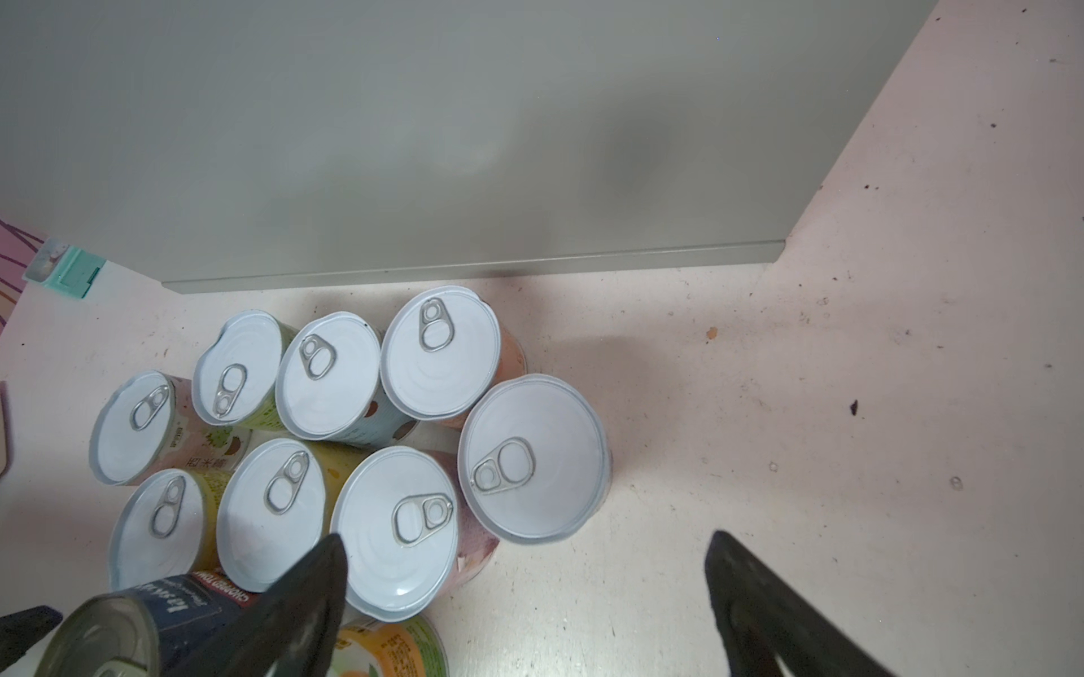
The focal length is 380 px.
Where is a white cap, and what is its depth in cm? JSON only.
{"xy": [536, 461], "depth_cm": 18.4}
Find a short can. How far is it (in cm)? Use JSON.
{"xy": [449, 354], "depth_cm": 21.4}
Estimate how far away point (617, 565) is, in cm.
21.3
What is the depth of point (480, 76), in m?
0.143
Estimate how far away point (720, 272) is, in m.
0.246
